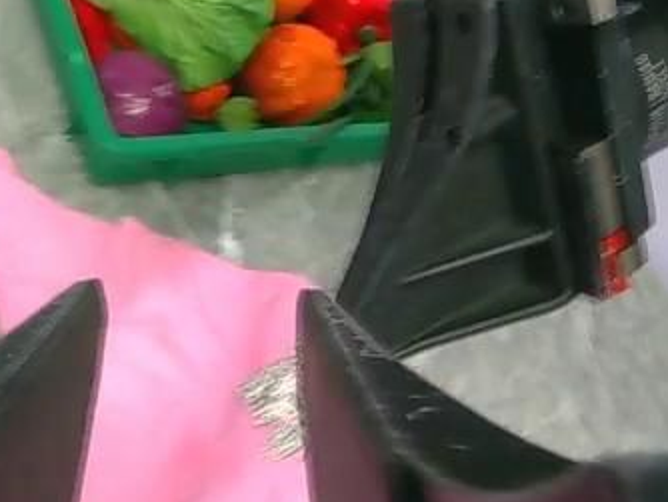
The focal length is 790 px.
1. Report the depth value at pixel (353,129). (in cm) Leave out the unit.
57.6
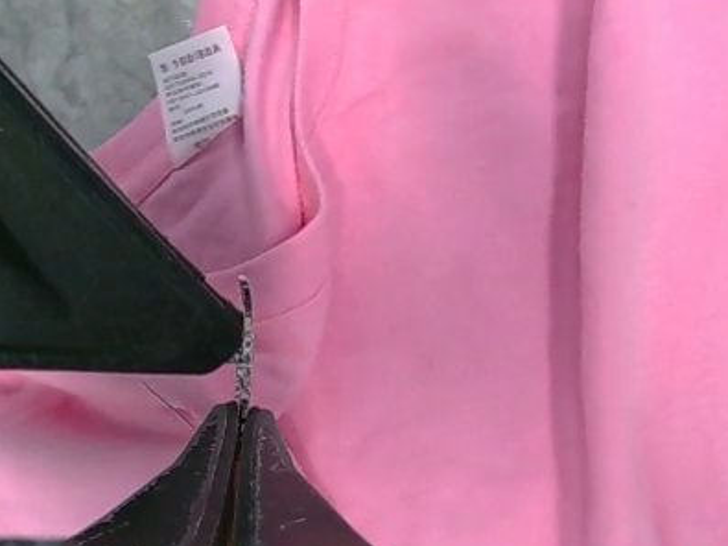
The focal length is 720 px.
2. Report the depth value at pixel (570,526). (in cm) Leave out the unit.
22.0
